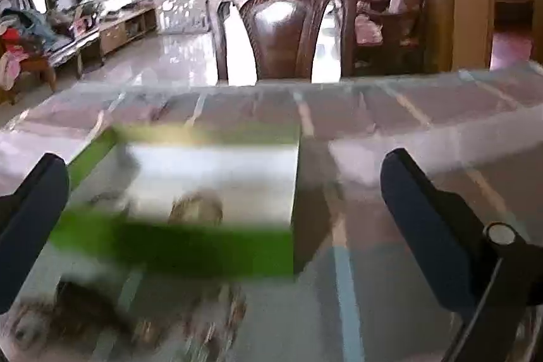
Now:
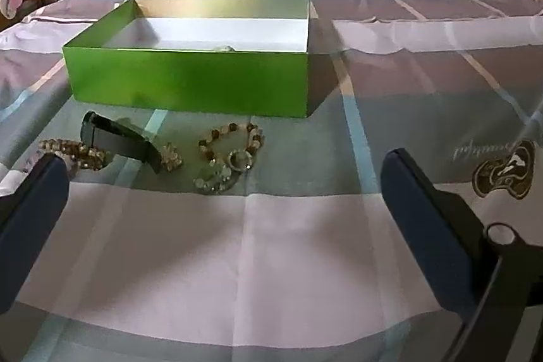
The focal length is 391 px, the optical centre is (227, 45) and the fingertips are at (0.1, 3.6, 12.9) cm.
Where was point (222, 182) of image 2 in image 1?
out of view
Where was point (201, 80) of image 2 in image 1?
[177, 249]
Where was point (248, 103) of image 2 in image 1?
[230, 268]
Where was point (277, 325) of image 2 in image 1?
out of view
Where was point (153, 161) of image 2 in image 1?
[129, 334]
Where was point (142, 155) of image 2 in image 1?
[118, 325]
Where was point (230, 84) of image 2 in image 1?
[210, 252]
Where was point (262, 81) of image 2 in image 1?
[244, 247]
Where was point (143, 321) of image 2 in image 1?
out of view
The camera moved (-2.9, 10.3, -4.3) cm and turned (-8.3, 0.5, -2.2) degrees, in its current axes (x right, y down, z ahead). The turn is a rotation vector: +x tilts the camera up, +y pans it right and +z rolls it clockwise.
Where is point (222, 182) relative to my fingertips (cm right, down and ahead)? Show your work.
Match in image 1: out of view, so can't triangulate
Depth ≈ 31.1 cm
Right of the camera ≈ -0.4 cm
Down from the camera ≈ 11.4 cm
From the fingertips = (right, down, depth) − fingertips = (-0.4, 11.4, 31.1) − (0.1, 3.6, 12.9) = (-0.5, 7.8, 18.2) cm
Would closing now pinch that exact spot? no
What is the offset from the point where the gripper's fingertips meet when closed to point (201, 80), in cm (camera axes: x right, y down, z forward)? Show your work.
Match in image 1: (177, 249)
Lens distortion: too large to triangulate
Depth ≈ 39.5 cm
Right of the camera = (x − centre x) × depth / focal length = (201 − 227) × 39.5 / 391 = -2.6 cm
Down from the camera = (y − centre y) × depth / focal length = (80 − 45) × 39.5 / 391 = 3.5 cm
From the fingertips = (right, down, depth) − fingertips = (-2.6, 3.5, 39.5) − (0.1, 3.6, 12.9) = (-2.7, -0.1, 26.6) cm
Would closing now pinch that exact spot? no
